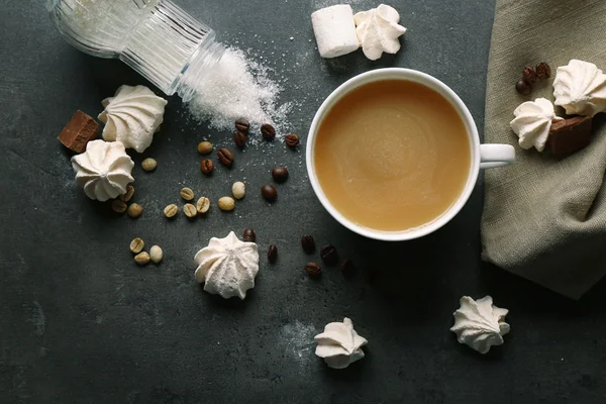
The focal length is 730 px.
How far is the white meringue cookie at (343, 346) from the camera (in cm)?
48.0
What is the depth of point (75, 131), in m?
0.49
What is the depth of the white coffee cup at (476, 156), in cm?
43.8
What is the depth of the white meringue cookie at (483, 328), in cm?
47.9
